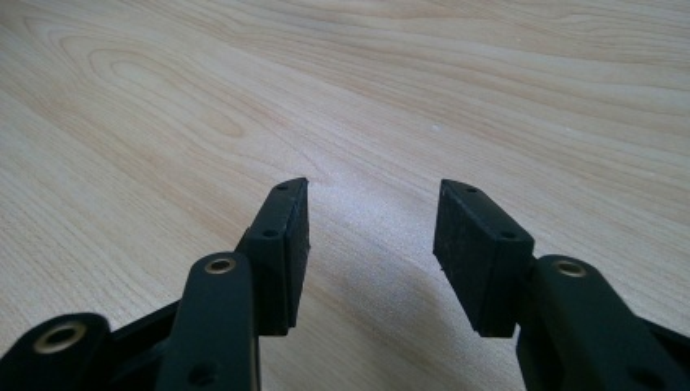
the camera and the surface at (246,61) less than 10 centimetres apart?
Nope.
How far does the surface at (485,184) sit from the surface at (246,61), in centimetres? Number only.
13.8
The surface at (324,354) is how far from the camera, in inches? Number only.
4.3
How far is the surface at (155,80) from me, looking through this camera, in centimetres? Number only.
18.8
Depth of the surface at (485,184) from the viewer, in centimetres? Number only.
13.7
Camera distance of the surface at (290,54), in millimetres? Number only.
190
